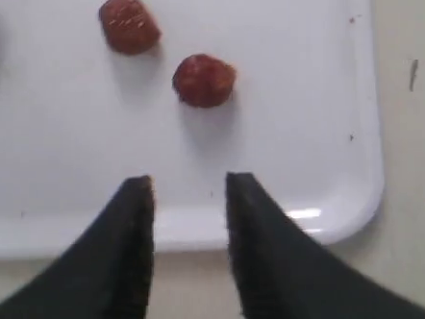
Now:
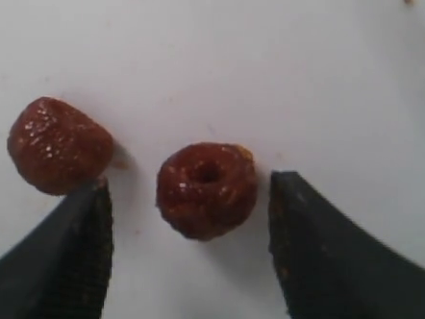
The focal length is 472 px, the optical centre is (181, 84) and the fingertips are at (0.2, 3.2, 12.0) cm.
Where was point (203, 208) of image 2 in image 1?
[200, 92]
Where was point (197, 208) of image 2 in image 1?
[197, 91]
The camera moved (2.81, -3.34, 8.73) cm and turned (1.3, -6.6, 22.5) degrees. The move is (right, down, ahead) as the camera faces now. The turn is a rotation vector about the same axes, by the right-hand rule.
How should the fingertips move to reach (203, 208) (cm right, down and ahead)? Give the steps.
In image 1: (200, 92)
Lens distortion: small
Without the rotation = (200, 92) rotated by (-1.3, 6.6, -22.5) degrees = (257, 84)
Shift in y = 84 - 208 = -124 px
Pixels from centre = 84 - 84 = 0 px
Depth = (focal length * move down - pixels from centre * move ahead) / shift = (472 * (-3.34) - 0 * 8.73) / (-124) = (-1576.48 - 0) / (-124) = -1576.48 / (-124) = 12.7 cm
Right of the camera = (x - centre x) * depth / focal length = (203 - 181) * 12.7 / 472 = 0.6 cm
Down from the camera = (y - centre y) * depth / focal length = (208 - 84) * 12.7 / 472 = 3.3 cm
From the fingertips = (right, down, depth) - fingertips = (0.6, 3.3, 12.7) - (0.2, 3.2, 12.0) = (0.4, 0.1, 0.7) cm
Would closing now pinch that exact spot? maybe
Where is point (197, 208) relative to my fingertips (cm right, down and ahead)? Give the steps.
In image 1: (197, 91)
Lens distortion: small
Without the rotation = (197, 91) rotated by (-1.3, 6.6, -22.5) degrees = (254, 84)
Shift in y = 84 - 208 = -124 px
Pixels from centre = 84 - 84 = 0 px
Depth = (focal length * move down - pixels from centre * move ahead) / shift = (472 * (-3.34) - 0 * 8.73) / (-124) = (-1576.48 - 0) / (-124) = -1576.48 / (-124) = 12.7 cm
Right of the camera = (x - centre x) * depth / focal length = (197 - 181) * 12.7 / 472 = 0.4 cm
Down from the camera = (y - centre y) * depth / focal length = (208 - 84) * 12.7 / 472 = 3.3 cm
From the fingertips = (right, down, depth) - fingertips = (0.4, 3.3, 12.7) - (0.2, 3.2, 12.0) = (0.2, 0.1, 0.7) cm
Would closing now pinch that exact spot? maybe
